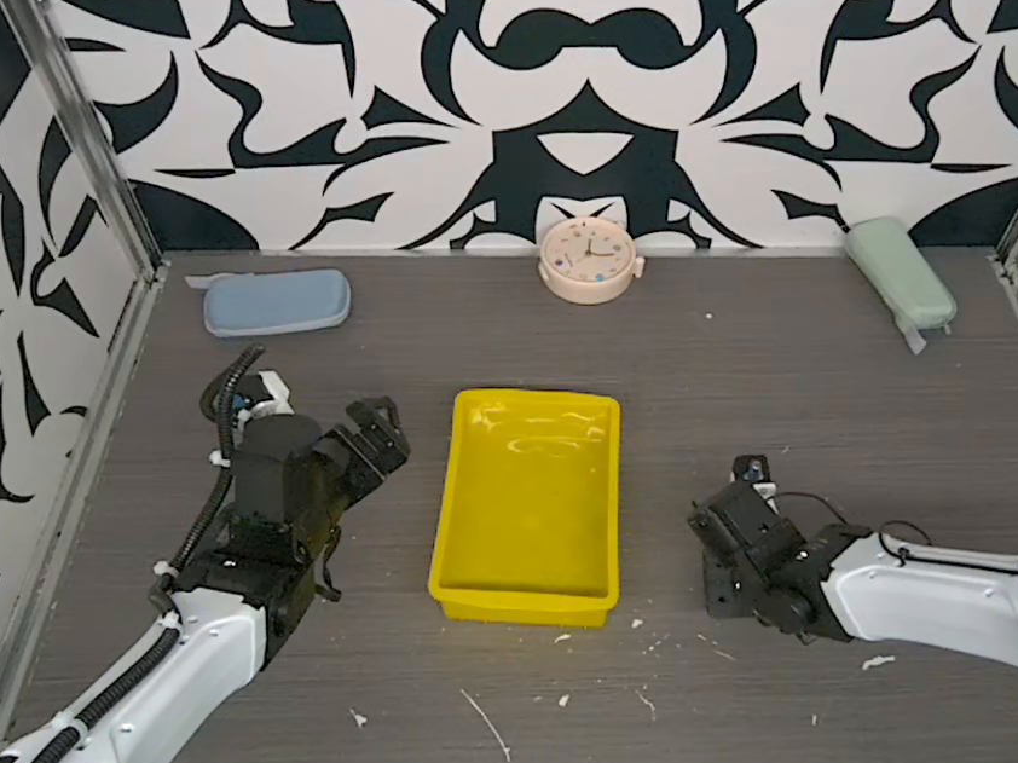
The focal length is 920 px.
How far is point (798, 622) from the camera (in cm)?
66.7
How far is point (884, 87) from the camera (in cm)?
109.4
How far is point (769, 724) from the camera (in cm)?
85.5
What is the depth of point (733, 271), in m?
1.235
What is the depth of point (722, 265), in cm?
124.4
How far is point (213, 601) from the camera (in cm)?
61.2
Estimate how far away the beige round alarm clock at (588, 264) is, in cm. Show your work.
True size ≈ 13.0 cm
Endpoints: (554, 230), (622, 298)
Size in pixels = √((622 − 554)² + (298 − 230)²) = 96 px
Depth = focal length × true size ÷ size in pixels = 920 × 13.0 ÷ 96 = 124.6 cm
